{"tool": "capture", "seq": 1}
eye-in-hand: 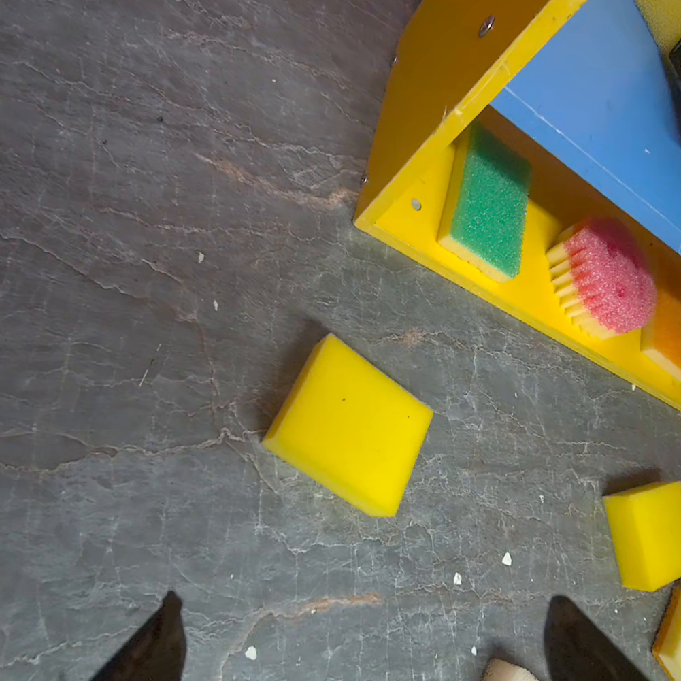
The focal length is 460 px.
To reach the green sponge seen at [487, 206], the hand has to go right.
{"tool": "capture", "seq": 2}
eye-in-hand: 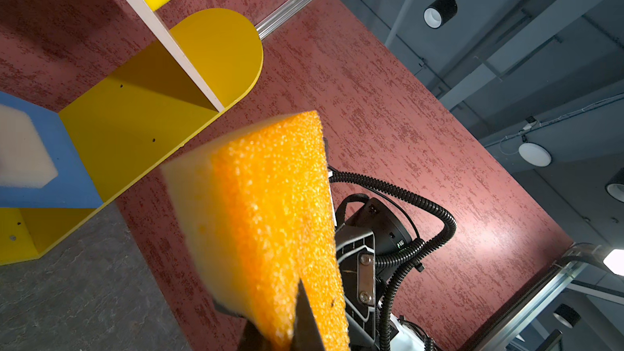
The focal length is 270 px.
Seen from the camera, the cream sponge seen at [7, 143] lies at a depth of 33.0 cm.
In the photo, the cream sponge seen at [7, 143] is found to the left of the gripper.
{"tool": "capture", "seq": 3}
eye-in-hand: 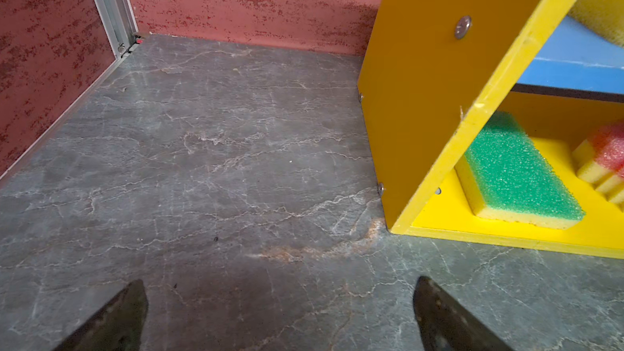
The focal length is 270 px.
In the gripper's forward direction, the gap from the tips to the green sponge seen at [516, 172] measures 12.2 cm.
